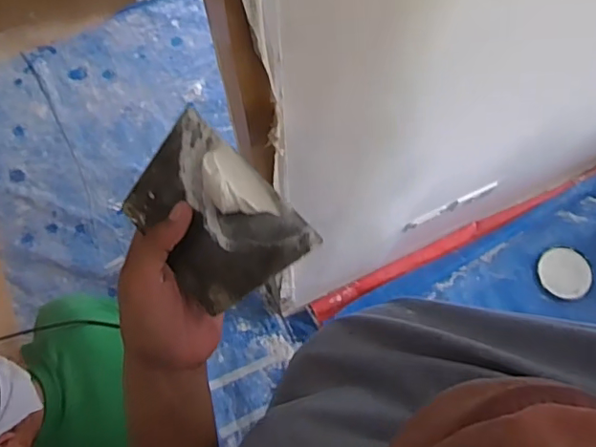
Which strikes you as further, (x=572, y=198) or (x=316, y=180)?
(x=572, y=198)

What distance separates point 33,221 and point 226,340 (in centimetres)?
71.4

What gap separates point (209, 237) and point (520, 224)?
4.861 feet

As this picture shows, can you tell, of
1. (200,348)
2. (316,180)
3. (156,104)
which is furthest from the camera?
(156,104)

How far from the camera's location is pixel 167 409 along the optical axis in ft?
1.350

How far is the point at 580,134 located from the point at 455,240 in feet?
1.695

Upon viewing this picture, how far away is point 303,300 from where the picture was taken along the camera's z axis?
5.177 feet

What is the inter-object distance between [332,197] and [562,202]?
1093mm

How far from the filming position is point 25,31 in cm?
186.7

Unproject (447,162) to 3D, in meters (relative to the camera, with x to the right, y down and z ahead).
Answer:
(0.308, -0.125, 1.100)

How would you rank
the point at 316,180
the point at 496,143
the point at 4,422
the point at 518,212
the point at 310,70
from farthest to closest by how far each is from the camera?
1. the point at 518,212
2. the point at 496,143
3. the point at 316,180
4. the point at 4,422
5. the point at 310,70

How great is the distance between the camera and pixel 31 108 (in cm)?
180.1

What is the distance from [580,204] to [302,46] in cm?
151.8

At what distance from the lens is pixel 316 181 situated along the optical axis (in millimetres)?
819

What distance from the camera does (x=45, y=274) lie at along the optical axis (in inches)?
62.74

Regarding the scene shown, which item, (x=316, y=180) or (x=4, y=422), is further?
(x=316, y=180)

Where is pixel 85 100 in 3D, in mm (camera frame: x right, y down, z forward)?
(-729, -422, 1826)

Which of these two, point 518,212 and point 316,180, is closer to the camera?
point 316,180

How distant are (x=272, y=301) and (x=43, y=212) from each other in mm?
775

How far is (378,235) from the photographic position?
132.5 centimetres

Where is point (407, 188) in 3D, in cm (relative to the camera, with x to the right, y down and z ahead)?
(22.3, -7.1, 109.1)

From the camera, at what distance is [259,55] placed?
1.544 ft

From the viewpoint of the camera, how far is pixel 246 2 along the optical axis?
40.7 centimetres
